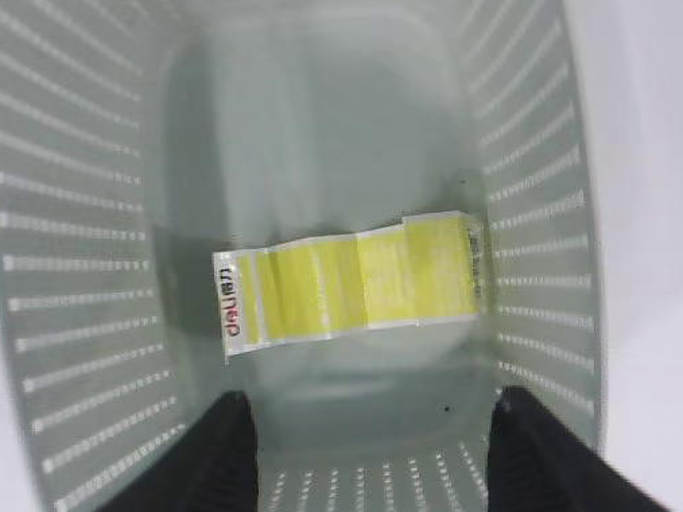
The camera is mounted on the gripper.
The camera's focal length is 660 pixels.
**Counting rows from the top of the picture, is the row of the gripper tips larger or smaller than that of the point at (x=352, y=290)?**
The row number is larger for the gripper tips.

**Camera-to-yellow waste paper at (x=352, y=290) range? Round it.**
Looks like 25 cm.

